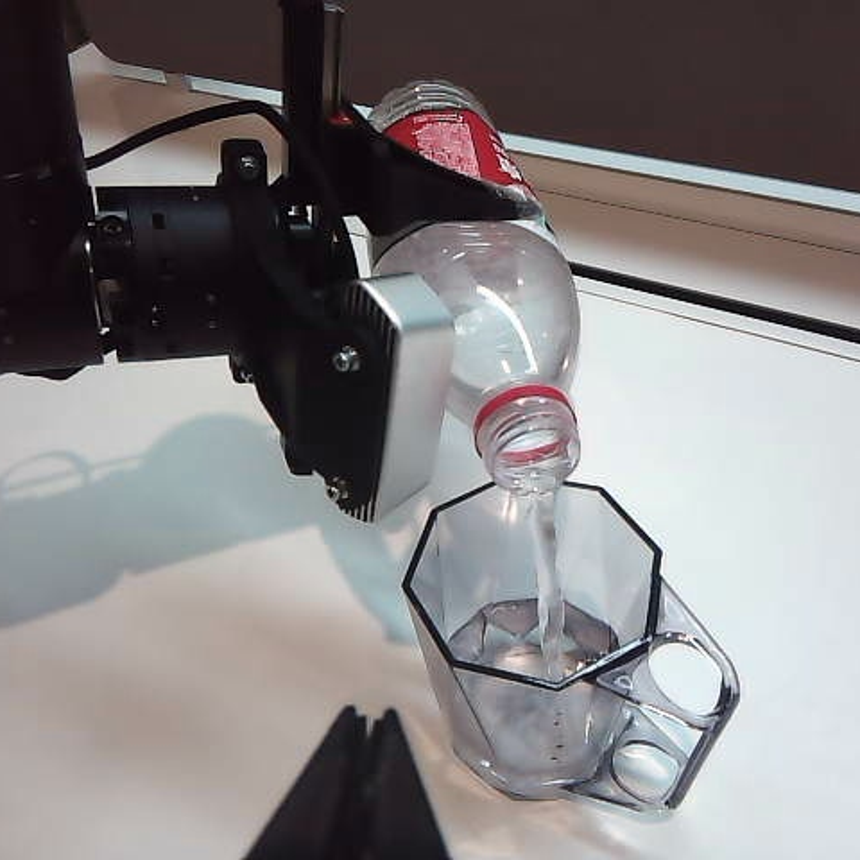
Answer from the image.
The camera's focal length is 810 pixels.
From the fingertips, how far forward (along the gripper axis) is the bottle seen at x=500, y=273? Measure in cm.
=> around 16.3 centimetres
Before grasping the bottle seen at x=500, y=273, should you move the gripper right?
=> yes
